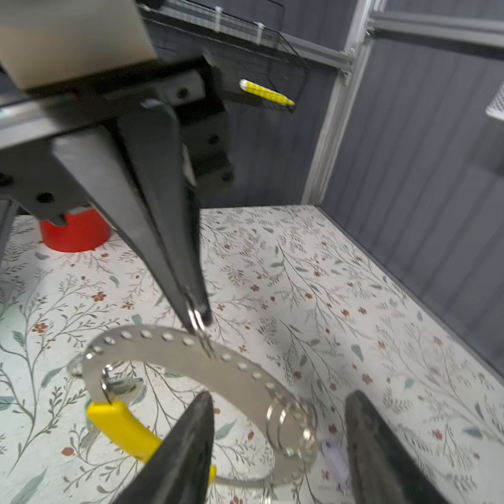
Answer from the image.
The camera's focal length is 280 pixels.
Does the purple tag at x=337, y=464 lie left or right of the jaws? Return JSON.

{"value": "right"}

